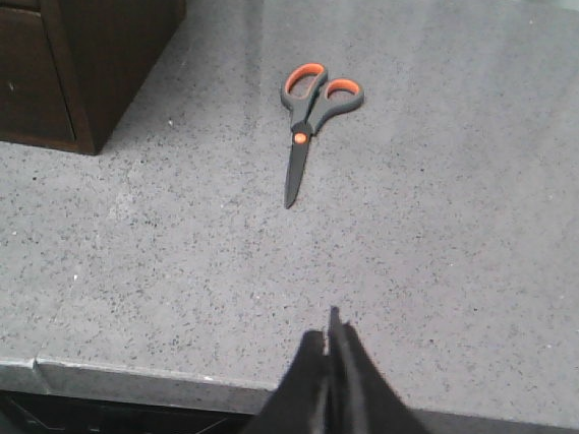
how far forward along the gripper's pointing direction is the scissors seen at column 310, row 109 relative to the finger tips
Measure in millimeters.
380 mm

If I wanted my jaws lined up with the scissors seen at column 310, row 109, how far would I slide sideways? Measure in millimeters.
left 17 mm

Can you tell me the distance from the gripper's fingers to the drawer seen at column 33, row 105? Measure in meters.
0.341 m

